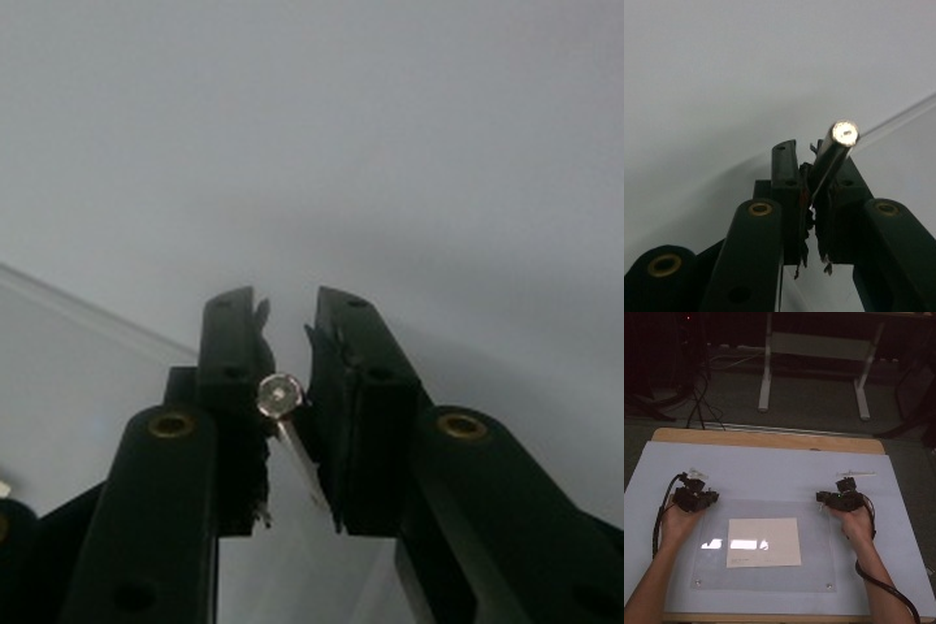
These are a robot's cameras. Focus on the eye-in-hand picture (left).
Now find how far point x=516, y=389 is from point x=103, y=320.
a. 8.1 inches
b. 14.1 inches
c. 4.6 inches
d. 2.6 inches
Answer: c
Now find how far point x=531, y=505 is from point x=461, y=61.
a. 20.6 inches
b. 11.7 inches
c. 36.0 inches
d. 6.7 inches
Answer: d
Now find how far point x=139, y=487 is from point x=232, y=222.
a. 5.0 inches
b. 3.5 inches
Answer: a
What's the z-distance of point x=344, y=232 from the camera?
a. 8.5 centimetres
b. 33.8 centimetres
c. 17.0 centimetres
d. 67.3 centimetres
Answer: c
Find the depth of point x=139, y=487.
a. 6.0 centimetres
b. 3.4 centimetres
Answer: a
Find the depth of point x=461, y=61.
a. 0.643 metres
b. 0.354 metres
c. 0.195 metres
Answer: c
